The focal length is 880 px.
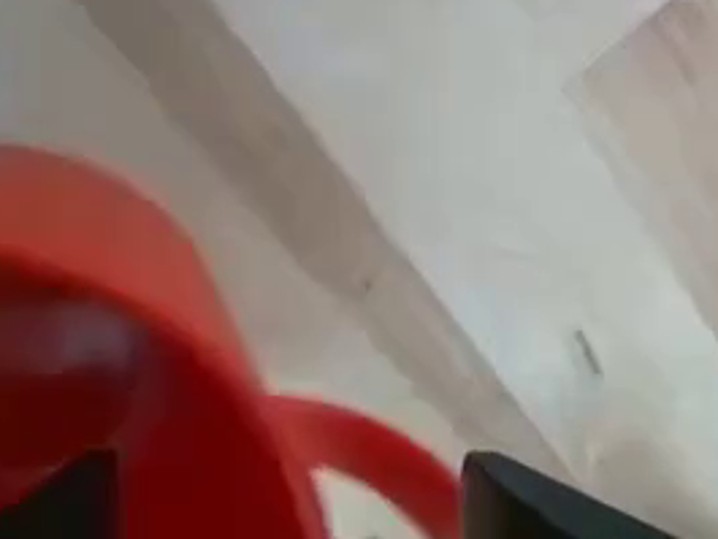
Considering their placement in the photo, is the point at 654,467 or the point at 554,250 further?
the point at 654,467

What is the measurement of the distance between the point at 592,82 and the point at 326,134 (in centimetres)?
5.6

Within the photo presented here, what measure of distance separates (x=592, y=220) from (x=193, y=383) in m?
0.092

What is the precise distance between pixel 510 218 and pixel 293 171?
4.8 centimetres

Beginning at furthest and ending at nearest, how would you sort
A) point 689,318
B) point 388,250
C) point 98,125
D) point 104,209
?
point 689,318
point 388,250
point 98,125
point 104,209

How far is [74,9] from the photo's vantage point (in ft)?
0.524

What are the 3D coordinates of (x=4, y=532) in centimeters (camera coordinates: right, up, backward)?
(-3.2, -2.3, -7.4)

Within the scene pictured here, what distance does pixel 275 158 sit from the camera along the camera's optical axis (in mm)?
176

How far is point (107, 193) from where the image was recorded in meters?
0.157

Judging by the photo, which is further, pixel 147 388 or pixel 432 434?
pixel 432 434

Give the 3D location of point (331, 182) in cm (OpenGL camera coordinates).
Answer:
(-0.6, 1.7, -18.1)

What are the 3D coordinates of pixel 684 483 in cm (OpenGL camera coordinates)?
(7.8, -5.3, -22.3)

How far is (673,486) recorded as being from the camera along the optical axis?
0.730 ft

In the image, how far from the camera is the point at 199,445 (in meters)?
0.162

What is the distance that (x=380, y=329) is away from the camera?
7.55 inches

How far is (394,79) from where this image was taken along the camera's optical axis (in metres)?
0.179

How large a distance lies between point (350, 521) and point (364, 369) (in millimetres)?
37

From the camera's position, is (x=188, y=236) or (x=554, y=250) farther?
(x=554, y=250)

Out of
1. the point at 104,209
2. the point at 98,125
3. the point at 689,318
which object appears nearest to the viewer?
the point at 104,209

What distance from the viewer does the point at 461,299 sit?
195mm

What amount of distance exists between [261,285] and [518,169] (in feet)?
0.192

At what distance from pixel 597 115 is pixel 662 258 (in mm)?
37

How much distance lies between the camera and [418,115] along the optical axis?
182mm
